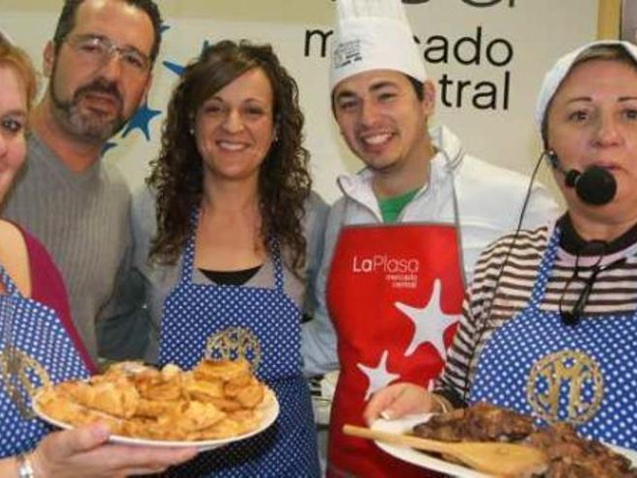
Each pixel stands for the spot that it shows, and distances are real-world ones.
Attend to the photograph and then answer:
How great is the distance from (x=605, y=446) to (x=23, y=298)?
104cm

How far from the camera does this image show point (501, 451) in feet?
4.05

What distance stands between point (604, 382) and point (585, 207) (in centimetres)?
32

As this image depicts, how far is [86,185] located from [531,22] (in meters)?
1.70

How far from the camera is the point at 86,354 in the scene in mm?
1587

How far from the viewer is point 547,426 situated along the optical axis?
1.42m

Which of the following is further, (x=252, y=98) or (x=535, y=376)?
(x=252, y=98)

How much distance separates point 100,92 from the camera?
2.00 m

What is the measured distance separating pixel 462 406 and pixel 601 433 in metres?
0.35

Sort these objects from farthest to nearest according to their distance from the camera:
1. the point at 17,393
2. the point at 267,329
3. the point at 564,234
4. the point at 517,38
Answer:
the point at 517,38 > the point at 267,329 > the point at 564,234 > the point at 17,393

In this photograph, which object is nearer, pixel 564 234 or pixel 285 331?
pixel 564 234

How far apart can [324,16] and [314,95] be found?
0.28m

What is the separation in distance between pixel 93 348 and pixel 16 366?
0.65 metres

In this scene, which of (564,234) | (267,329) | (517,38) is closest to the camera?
(564,234)

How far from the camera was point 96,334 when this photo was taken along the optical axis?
2242 mm

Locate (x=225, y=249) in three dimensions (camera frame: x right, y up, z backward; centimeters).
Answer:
(-25, -3, -211)

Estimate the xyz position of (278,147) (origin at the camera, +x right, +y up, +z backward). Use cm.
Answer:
(-11, 26, -226)

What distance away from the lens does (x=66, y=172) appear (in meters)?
2.00

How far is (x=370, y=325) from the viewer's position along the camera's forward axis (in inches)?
79.3

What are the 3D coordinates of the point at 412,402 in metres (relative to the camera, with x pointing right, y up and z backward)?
(0.18, -0.31, -1.53)

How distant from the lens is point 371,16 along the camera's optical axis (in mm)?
2189

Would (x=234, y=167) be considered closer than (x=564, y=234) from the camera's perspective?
No

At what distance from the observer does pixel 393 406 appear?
151 centimetres
